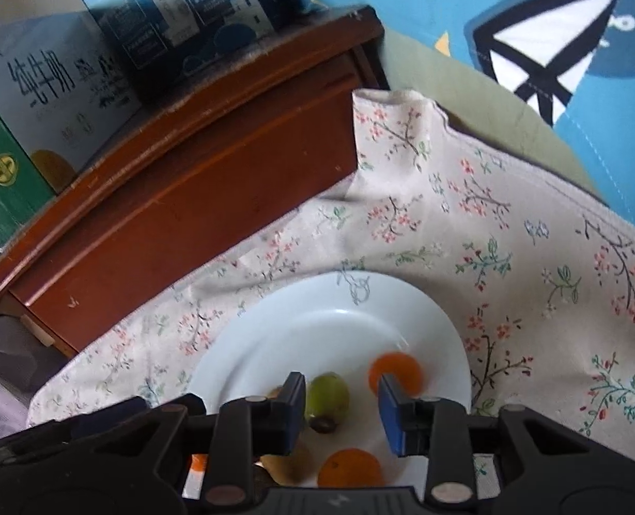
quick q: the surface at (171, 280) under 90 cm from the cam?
yes
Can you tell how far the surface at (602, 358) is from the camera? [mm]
about 154 mm
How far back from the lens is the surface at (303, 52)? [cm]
about 28 cm
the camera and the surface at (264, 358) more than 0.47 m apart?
no
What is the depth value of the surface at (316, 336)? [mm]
about 271 mm
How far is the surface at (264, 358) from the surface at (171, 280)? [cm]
about 17 cm
